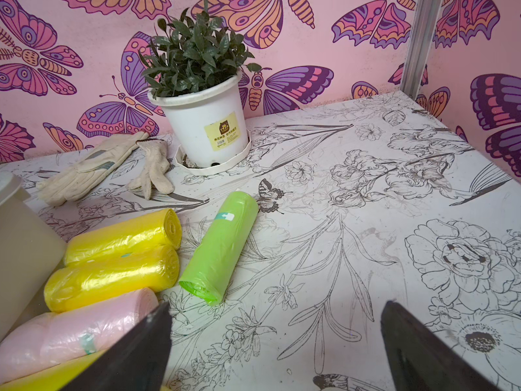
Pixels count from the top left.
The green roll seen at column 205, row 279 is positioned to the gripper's left.
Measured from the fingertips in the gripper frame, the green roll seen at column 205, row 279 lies 8 centimeters left, 9 centimeters down and 10 centimeters forward.
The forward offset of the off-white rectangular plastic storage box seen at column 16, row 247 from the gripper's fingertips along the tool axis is 11 centimeters.
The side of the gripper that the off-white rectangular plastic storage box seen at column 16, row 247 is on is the left.
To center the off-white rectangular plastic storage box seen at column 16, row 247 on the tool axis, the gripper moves 27 centimeters left and 6 centimeters down.
